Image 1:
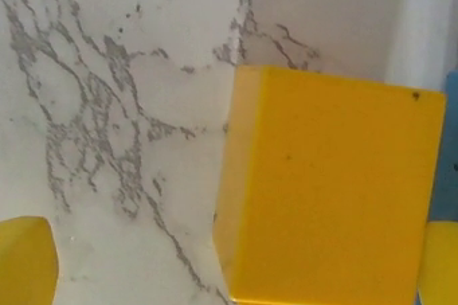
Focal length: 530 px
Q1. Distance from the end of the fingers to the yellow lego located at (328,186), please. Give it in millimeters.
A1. 22

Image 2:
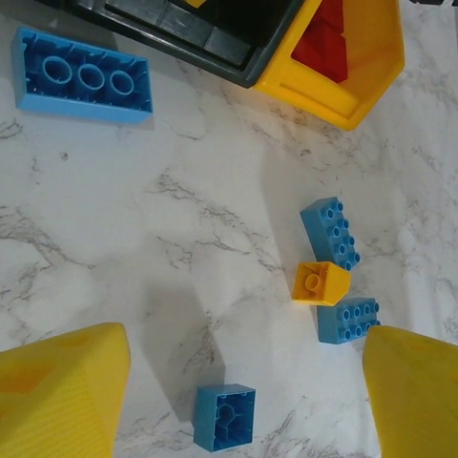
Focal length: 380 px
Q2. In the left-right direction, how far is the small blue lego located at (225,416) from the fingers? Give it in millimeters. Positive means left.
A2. 14

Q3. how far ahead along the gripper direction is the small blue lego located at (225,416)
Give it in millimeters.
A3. 73

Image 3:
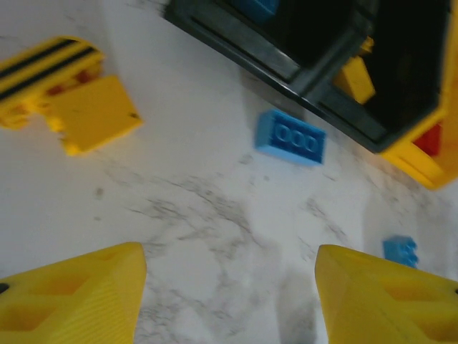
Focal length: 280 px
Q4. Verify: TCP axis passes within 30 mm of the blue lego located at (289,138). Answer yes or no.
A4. No.

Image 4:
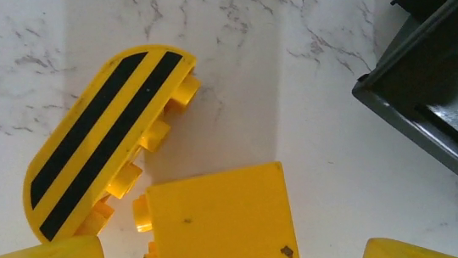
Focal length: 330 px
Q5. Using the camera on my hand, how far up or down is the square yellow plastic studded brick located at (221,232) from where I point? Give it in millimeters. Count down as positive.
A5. -7

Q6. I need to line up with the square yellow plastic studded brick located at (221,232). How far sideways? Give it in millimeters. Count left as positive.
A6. 3

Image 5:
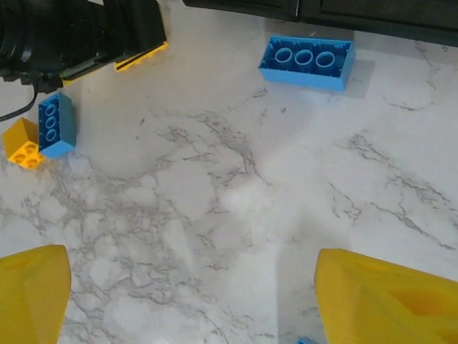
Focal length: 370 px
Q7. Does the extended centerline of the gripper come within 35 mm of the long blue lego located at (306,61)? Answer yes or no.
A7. No.

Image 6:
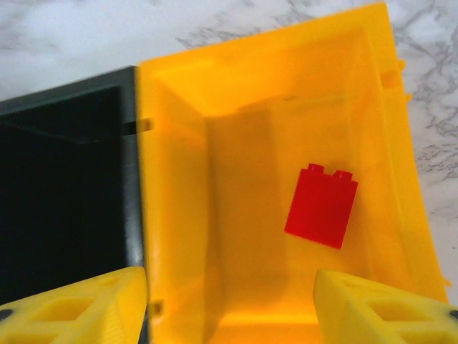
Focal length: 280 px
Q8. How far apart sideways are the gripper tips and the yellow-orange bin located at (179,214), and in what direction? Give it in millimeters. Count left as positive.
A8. 28

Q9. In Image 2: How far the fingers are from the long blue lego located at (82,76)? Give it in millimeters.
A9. 163

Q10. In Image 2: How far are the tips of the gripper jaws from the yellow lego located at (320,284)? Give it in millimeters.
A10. 203

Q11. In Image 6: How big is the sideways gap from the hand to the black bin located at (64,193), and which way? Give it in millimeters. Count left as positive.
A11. 135

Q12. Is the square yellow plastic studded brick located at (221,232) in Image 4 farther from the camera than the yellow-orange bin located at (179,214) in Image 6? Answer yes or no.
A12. No.

